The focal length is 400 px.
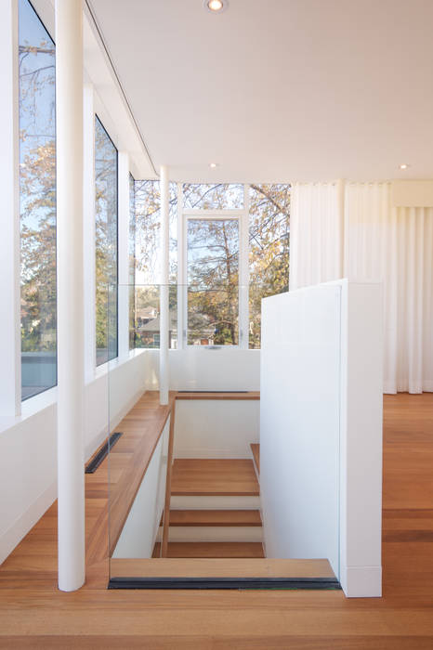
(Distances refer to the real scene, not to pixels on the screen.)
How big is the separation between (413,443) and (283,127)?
2.74 m

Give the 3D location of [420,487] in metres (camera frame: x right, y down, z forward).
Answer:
(1.16, 0.92, 2.25)

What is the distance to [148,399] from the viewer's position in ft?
5.84

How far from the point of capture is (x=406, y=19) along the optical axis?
81.0 inches

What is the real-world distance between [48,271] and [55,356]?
53 centimetres

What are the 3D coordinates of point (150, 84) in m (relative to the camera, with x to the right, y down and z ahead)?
(-0.44, -1.63, 2.68)

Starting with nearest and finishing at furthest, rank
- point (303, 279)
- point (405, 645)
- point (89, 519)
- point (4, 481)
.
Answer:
point (405, 645), point (4, 481), point (89, 519), point (303, 279)

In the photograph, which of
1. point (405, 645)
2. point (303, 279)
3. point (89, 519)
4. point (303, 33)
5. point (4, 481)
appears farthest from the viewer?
point (303, 279)

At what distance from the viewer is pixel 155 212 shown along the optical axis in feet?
16.3

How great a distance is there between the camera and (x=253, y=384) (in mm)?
2350

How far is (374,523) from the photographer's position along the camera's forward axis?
1.25m

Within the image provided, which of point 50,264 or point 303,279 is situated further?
point 303,279

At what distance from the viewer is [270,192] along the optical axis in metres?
5.19

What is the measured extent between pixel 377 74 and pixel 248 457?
2.56 m

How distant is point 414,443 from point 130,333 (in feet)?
8.25

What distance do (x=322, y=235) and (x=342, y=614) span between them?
453 cm

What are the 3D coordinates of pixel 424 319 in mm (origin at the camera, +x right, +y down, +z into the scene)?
(2676, -66, 5105)

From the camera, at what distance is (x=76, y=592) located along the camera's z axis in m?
1.29

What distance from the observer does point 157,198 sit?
500 centimetres

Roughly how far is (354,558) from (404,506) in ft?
3.05

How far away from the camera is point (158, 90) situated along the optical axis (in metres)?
2.76

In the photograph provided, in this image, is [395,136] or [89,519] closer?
[89,519]

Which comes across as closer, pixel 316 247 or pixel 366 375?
pixel 366 375
